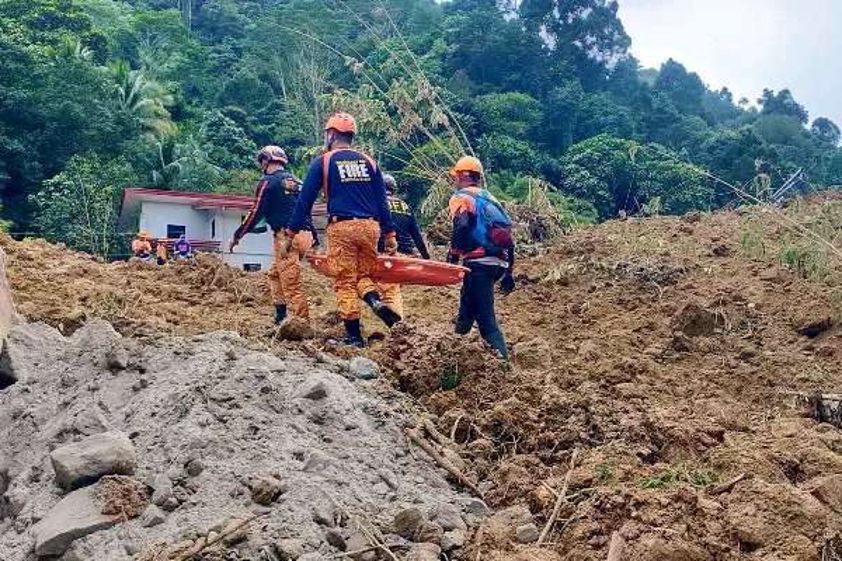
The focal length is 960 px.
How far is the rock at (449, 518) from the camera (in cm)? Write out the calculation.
Opposite edges: (431, 509), (466, 528)
Real size ≈ 15.6 cm
Size in the image = √((466 − 431)² + (528 − 509)²) = 40 px
Distance from the camera = focal length × real size ÷ size in the image = 960 × 15.6 ÷ 40 = 374.4 cm
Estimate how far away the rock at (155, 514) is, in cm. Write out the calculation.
Opposite edges: (141, 517), (166, 517)
Real size ≈ 9.3 cm
Size in the image = 166 − 141 = 25 px
Distance from the camera = focal length × real size ÷ size in the image = 960 × 9.3 ÷ 25 = 357.1 cm
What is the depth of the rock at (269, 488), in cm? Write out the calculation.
Opposite edges: (248, 487), (285, 487)
Real size ≈ 13.8 cm
Size in the image = 285 − 248 = 37 px
Distance from the camera = focal length × real size ÷ size in the image = 960 × 13.8 ÷ 37 = 358.1 cm
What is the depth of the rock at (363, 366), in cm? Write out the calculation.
Opposite edges: (347, 364), (380, 373)
Real size ≈ 18.6 cm
Size in the image = √((380 − 347)² + (373 − 364)²) = 34 px
Distance from the camera = focal length × real size ÷ size in the image = 960 × 18.6 ÷ 34 = 525.2 cm
